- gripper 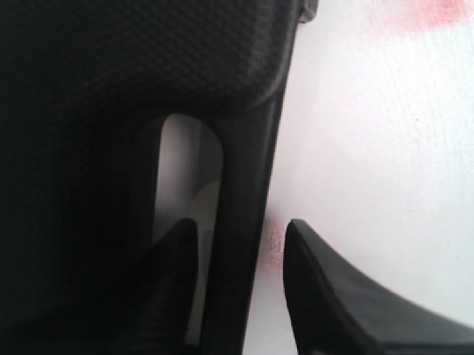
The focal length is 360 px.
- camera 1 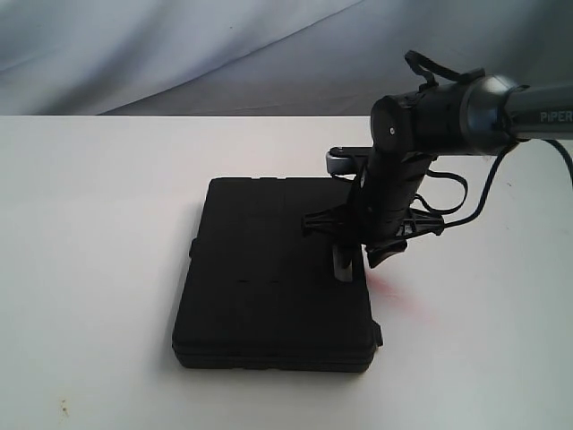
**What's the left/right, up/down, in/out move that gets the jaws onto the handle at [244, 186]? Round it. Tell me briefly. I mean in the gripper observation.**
0 cm to the right, 3 cm up and 1 cm back to get there.

